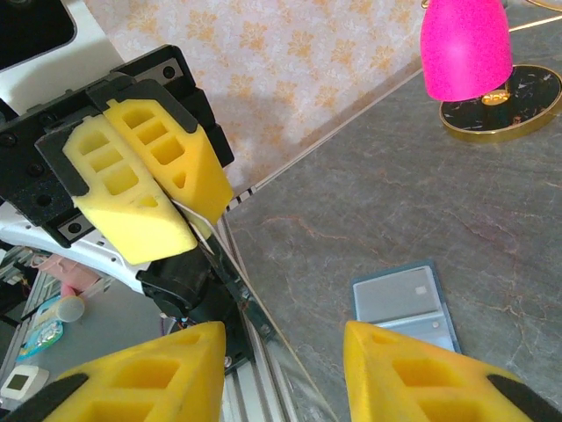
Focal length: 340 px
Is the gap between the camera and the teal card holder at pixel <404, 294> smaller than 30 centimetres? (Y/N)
N

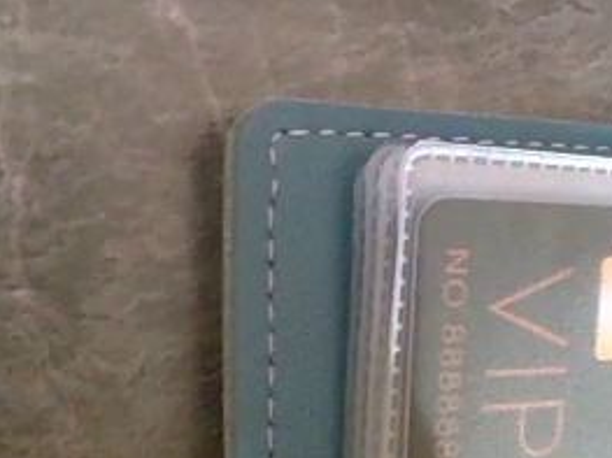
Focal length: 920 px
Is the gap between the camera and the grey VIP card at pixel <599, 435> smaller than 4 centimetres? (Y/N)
N

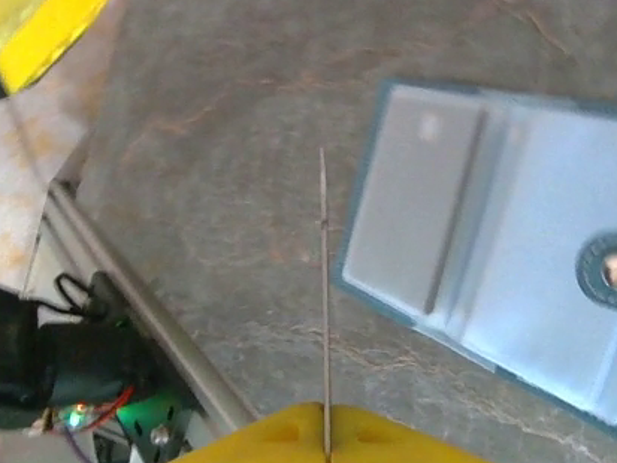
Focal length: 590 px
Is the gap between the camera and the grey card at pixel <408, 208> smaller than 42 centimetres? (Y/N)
Y

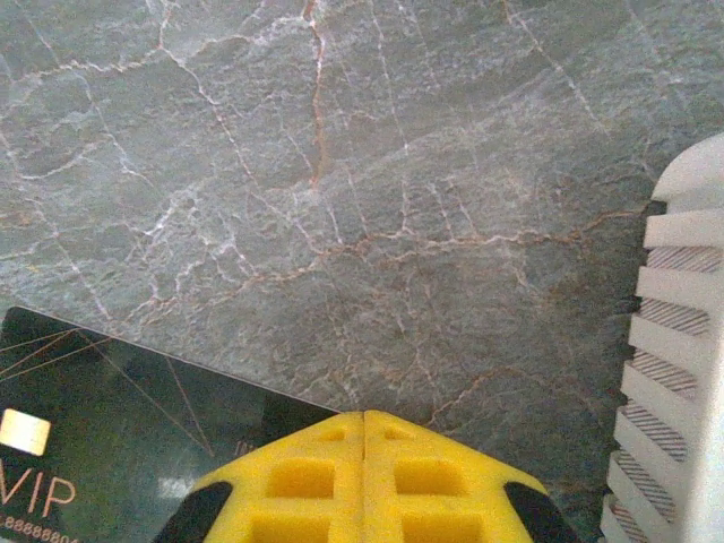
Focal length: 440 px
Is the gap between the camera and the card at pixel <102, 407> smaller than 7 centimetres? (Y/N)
N

